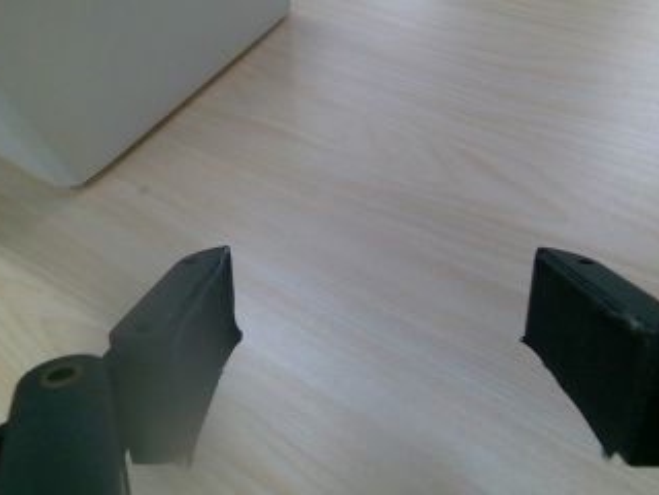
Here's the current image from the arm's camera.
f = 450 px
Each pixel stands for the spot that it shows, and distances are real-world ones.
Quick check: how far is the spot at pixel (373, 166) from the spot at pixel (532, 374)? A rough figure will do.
13 cm
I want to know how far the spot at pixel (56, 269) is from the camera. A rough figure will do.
23 cm
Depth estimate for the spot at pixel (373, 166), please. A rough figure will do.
25 cm
